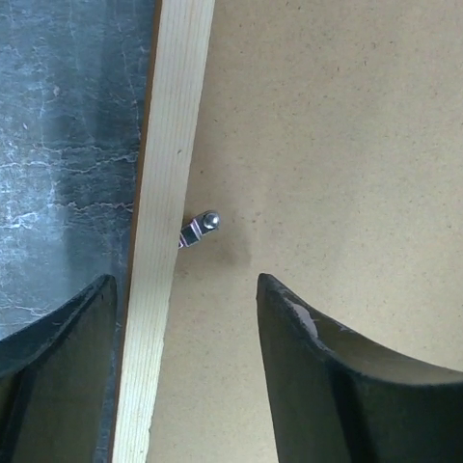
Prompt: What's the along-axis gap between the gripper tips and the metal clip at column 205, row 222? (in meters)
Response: 0.023 m

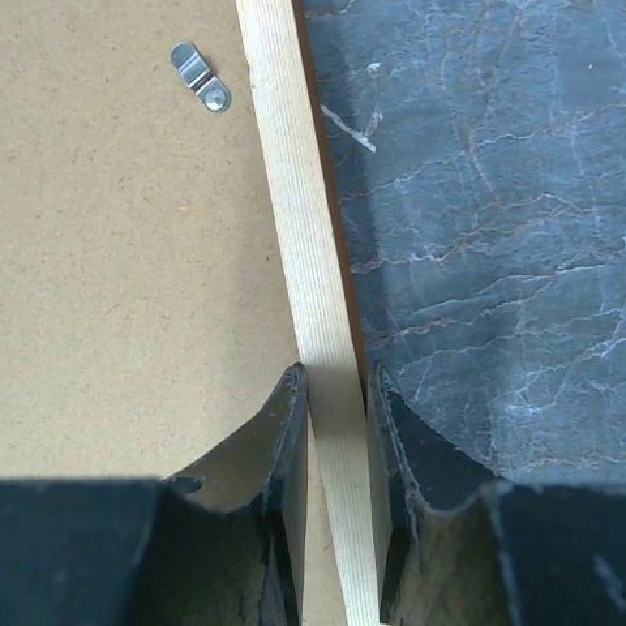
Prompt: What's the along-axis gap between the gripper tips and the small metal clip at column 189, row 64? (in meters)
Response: 0.071 m

